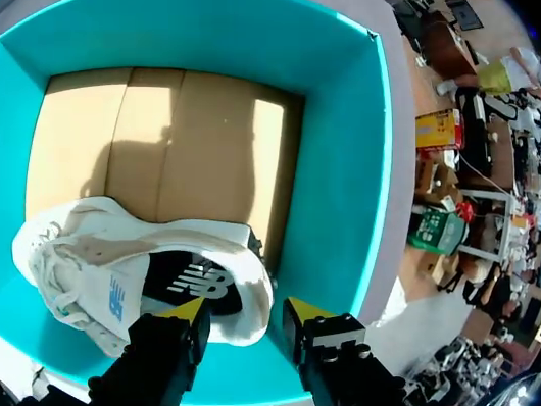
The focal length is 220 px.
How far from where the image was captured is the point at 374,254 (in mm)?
124

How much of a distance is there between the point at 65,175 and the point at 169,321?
0.757ft

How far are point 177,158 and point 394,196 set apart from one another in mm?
317

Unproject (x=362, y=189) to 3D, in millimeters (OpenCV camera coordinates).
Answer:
(63, -10, 138)

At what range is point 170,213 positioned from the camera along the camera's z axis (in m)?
0.211

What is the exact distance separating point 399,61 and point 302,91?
0.282 meters

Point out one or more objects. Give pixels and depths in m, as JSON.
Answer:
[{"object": "teal shoebox", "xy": [332, 170], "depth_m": 0.177}]

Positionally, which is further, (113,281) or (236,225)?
(236,225)

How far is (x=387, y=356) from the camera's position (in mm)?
1515

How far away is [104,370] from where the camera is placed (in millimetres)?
90

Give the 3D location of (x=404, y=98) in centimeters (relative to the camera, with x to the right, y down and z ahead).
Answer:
(25.2, -19.4, 30.8)

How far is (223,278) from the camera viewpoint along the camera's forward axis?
18.5cm

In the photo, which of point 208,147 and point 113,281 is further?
point 208,147

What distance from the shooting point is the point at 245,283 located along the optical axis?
0.438 feet

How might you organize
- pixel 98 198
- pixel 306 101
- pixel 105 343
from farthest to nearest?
pixel 306 101 > pixel 98 198 > pixel 105 343

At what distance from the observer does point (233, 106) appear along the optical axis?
8.75 inches

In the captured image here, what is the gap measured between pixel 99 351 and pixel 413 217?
68.41 inches

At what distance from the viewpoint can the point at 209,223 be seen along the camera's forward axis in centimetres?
21.5
